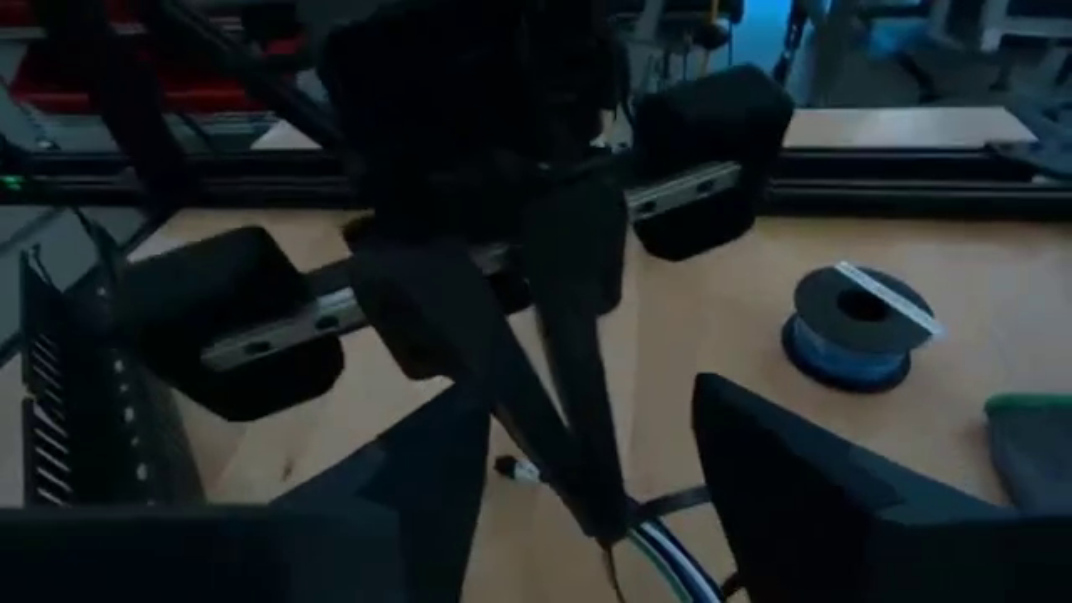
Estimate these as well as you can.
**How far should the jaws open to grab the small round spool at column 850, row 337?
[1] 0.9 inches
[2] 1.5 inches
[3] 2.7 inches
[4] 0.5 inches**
3

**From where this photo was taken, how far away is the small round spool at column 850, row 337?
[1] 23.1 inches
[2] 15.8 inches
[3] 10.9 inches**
3

